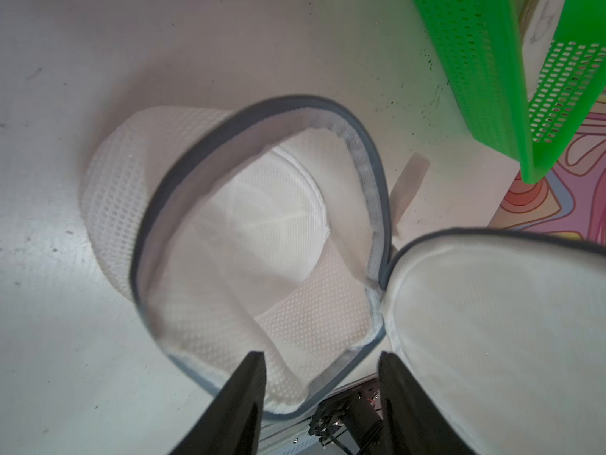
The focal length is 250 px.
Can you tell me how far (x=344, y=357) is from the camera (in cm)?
18.7

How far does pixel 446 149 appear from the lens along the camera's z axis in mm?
340

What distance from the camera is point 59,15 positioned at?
0.120 m

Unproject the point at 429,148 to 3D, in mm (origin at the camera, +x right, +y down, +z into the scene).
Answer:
(164, -96, 314)

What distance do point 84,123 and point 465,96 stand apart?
1.083 feet

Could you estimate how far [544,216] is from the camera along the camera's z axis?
547mm

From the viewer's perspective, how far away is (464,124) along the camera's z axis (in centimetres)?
33.8

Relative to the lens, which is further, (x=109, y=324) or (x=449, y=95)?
(x=449, y=95)

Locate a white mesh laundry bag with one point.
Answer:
(271, 220)

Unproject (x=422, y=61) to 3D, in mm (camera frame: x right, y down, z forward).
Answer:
(121, -156, 245)

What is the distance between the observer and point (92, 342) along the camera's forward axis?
0.628ft

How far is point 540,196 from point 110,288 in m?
0.794

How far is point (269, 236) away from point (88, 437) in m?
0.216

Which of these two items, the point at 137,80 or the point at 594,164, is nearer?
the point at 137,80

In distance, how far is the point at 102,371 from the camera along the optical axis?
205 millimetres

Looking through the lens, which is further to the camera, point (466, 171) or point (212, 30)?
point (466, 171)

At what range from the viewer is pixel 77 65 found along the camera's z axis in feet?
0.422

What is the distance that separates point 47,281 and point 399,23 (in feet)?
1.015
